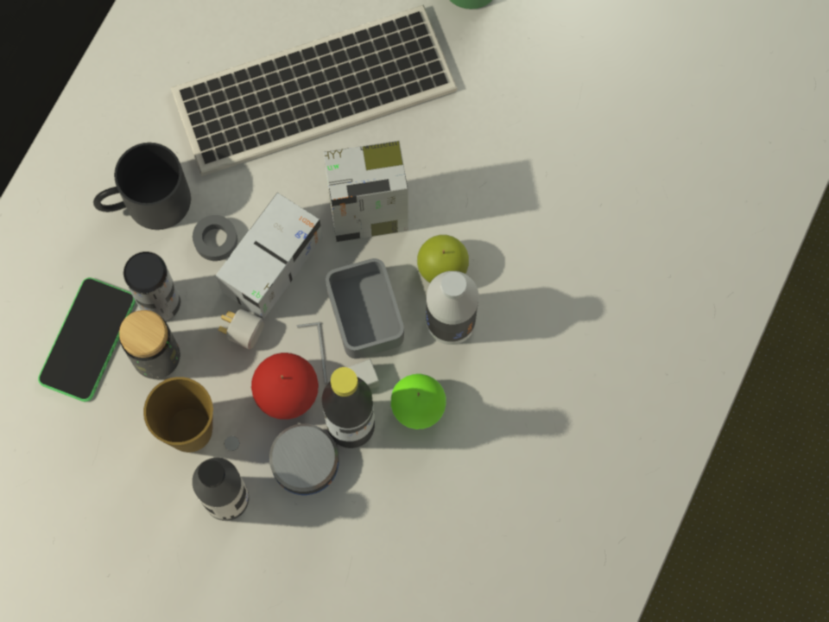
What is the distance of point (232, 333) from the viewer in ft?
6.873

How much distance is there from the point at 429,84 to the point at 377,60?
0.252 ft

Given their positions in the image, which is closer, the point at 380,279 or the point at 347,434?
the point at 347,434

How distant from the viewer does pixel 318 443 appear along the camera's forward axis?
205.4 cm

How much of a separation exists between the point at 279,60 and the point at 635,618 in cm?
85.9

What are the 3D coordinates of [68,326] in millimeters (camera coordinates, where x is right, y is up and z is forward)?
(-441, -20, 2124)

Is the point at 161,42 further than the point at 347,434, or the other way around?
the point at 161,42

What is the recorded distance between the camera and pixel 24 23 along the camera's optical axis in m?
2.335

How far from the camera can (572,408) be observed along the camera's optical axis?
210.3 centimetres

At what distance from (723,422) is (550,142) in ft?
1.415

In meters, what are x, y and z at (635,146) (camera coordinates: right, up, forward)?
(0.293, 0.218, 2.204)

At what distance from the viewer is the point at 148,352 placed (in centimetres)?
200.3

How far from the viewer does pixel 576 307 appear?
2.141 metres

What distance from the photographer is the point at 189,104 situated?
220.2 centimetres

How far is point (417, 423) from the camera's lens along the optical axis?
2051 mm

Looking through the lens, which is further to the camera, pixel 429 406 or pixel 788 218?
pixel 788 218

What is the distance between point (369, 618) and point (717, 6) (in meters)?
0.944
